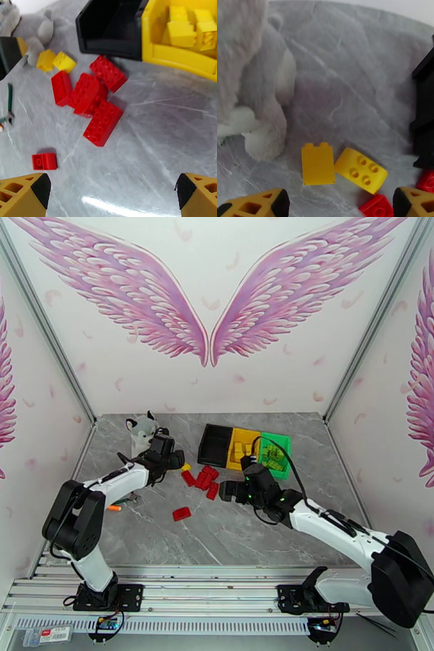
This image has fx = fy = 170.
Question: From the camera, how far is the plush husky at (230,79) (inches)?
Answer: 2.4 inches

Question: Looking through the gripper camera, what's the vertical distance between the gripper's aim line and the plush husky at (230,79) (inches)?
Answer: 2.7 inches up

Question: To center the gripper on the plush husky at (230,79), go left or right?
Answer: Left

